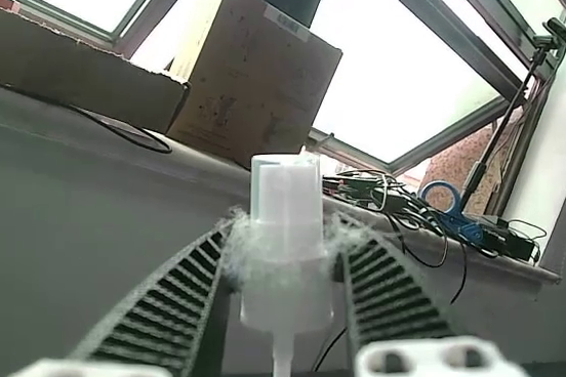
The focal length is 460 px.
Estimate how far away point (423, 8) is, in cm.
110.4
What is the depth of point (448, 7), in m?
1.131
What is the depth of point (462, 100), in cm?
148.3
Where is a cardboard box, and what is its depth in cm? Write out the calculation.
Pixel: (258, 71)
Edges: (180, 49), (318, 109)
Size in the image = √((318 − 180)² + (109 − 49)²) = 150 px
True size ≈ 19.4 cm
Depth = focal length × true size / size in the image = 460 × 19.4 / 150 = 59.5 cm
